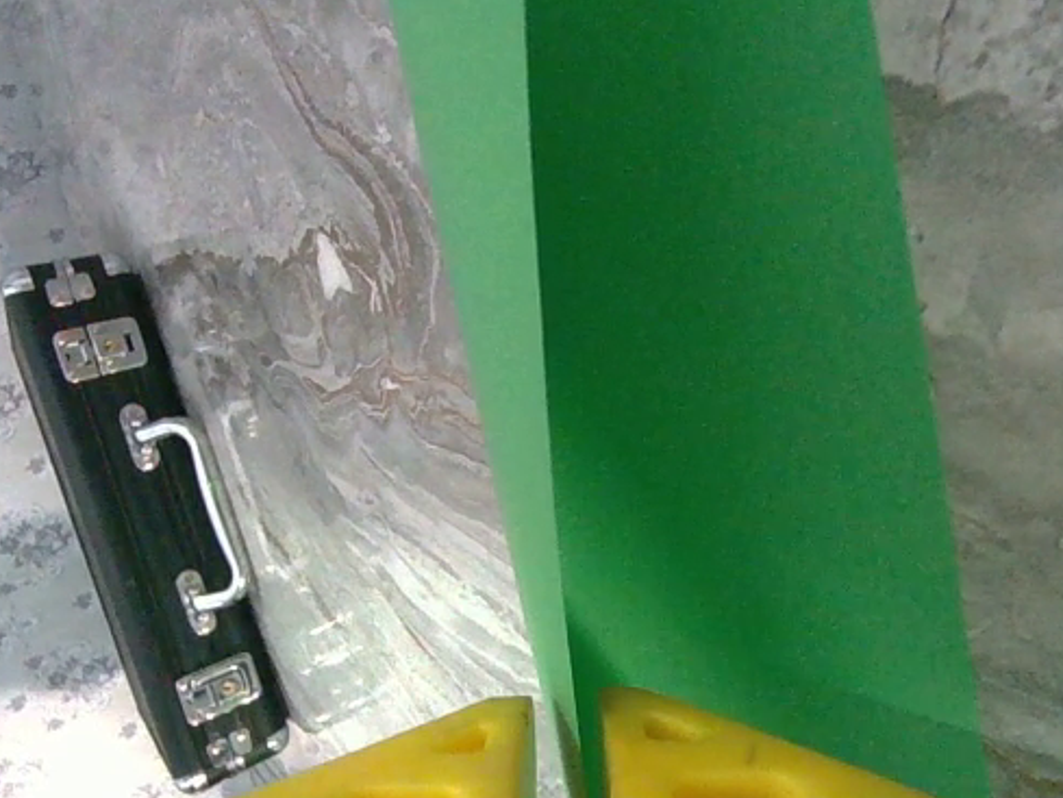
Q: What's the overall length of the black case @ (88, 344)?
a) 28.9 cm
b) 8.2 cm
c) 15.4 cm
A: a
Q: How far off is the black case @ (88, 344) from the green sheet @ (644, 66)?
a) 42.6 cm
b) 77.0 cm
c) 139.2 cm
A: a
